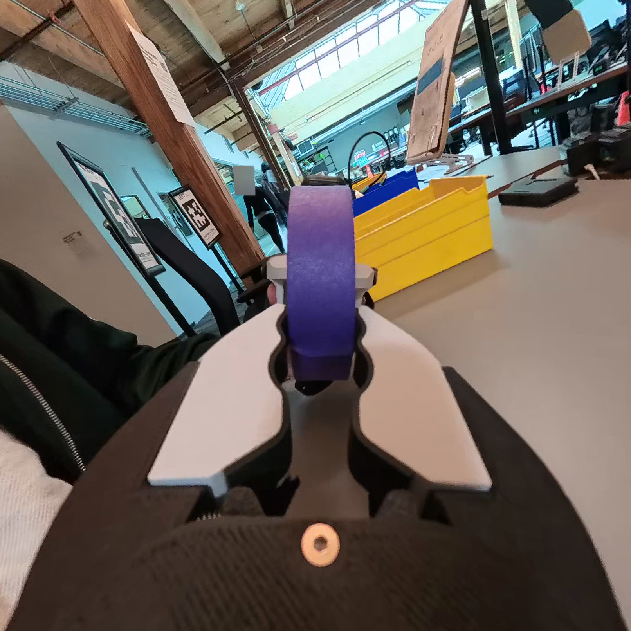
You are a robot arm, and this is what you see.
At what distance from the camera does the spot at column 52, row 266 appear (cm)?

About 367.5 cm

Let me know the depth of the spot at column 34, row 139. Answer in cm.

About 338.0 cm

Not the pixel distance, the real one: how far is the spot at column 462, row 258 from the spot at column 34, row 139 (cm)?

About 458.0 cm

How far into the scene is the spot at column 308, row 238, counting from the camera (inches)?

About 4.8 in

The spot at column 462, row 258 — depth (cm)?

About 46.2 cm

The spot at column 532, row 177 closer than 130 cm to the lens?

Yes

